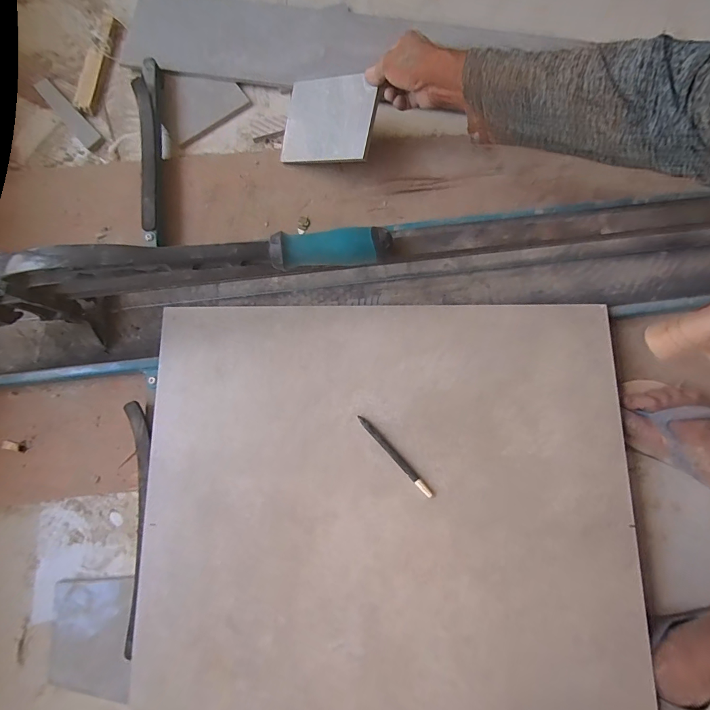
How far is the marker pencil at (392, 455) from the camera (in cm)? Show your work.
Edges: (359, 415), (433, 497)
Physical span across the view ≈ 13.9 cm
Apparent span = √((433 - 359)² + (497 - 415)²) = 110 px
Focal length ≈ 380 px
Depth = focal length · physical span / apparent span = 380 · 13.9 / 110 = 48.0 cm
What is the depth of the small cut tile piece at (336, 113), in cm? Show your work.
Edges: (286, 118), (374, 118)
Physical span across the view ≈ 12.8 cm
Apparent span = 374 - 286 = 88 px
Depth = focal length · physical span / apparent span = 380 · 12.8 / 88 = 55.3 cm
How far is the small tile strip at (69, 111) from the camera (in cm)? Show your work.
Edges: (37, 82), (99, 148)
Physical span across the view ≈ 14.9 cm
Apparent span = √((99 - 37)² + (148 - 82)²) = 91 px
Depth = focal length · physical span / apparent span = 380 · 14.9 / 91 = 62.2 cm
